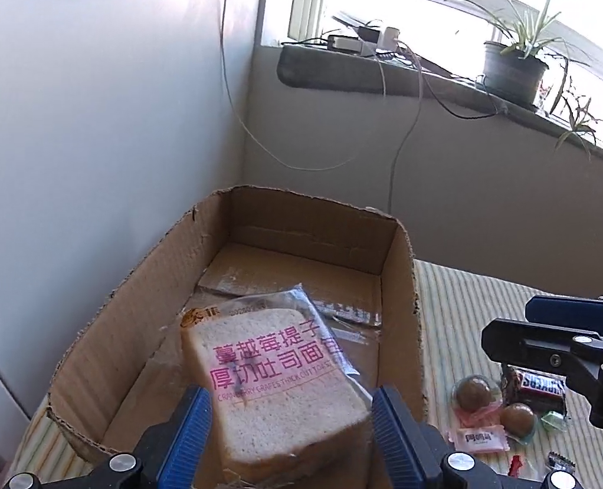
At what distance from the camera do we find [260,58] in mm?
606

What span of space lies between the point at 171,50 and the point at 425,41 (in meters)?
1.204

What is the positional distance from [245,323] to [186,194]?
28.6cm

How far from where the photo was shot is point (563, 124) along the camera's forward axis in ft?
1.900

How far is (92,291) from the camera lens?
0.259 metres

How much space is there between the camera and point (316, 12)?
1123 mm

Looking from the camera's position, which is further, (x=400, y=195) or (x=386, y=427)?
(x=400, y=195)

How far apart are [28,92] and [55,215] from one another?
0.087m

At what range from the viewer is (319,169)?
0.693 m

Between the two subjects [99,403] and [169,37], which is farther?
[169,37]

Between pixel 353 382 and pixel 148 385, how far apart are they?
12.6 cm

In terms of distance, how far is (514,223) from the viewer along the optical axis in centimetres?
67.7

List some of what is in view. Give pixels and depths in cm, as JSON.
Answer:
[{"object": "potted plant", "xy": [514, 66], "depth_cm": 56.1}, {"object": "open cardboard box", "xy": [408, 284], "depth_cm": 24.3}, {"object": "wrapped toast packet", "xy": [275, 385], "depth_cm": 17.4}]

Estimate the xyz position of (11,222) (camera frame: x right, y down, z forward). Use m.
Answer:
(-0.164, -0.020, 0.159)

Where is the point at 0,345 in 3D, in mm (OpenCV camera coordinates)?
(-178, 52, 153)

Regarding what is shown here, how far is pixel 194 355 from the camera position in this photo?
0.182 m

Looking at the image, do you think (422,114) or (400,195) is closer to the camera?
(422,114)

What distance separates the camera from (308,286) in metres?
0.307
